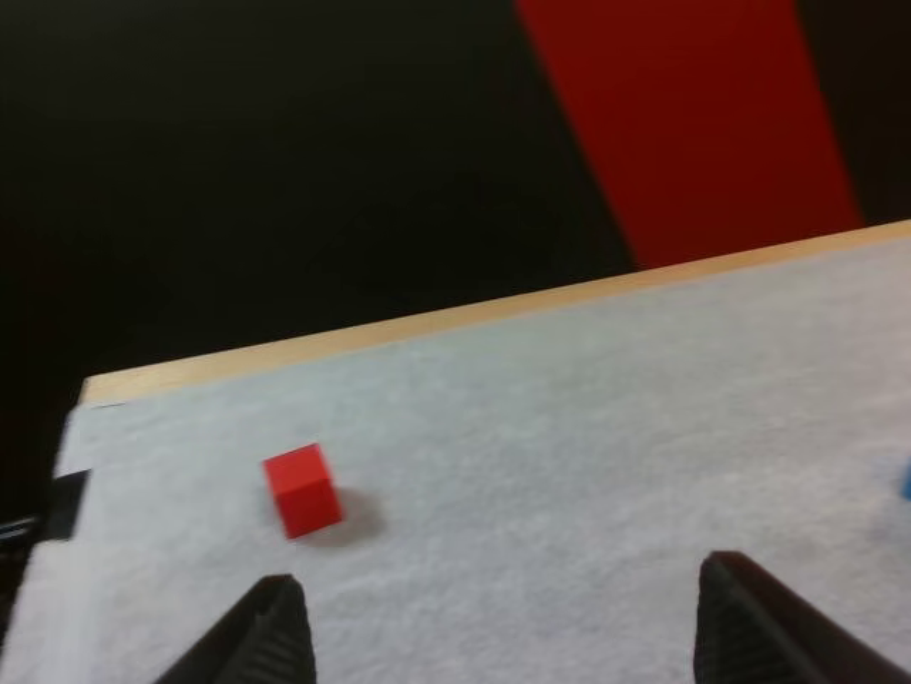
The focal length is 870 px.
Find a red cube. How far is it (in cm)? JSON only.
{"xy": [299, 476], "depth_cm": 52.9}
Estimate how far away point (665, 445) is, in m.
0.576
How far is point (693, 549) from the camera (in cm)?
50.0
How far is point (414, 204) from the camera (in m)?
1.019
